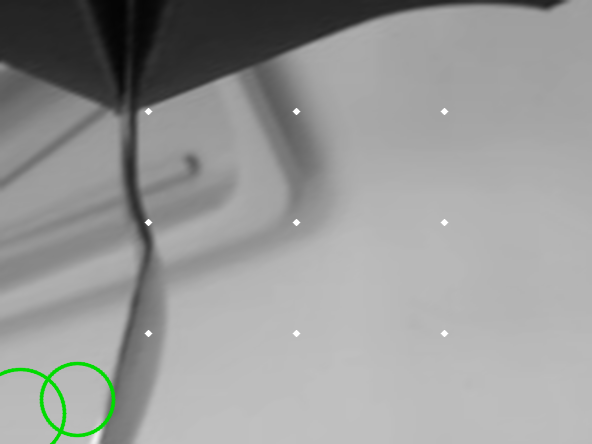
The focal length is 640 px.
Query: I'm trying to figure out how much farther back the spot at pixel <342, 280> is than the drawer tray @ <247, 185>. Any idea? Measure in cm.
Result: 4.1 cm
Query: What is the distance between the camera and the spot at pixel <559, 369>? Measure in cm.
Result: 22.1 cm
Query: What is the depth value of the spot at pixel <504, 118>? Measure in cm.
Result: 19.6 cm
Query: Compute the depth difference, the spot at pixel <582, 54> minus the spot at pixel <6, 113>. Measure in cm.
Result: -6.2 cm
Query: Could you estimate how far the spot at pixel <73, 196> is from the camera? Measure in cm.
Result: 25.1 cm
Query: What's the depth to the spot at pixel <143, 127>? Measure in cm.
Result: 22.9 cm
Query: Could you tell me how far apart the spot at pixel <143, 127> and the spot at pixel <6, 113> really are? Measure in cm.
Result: 6.5 cm
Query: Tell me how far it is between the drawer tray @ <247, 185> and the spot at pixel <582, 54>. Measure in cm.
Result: 11.5 cm
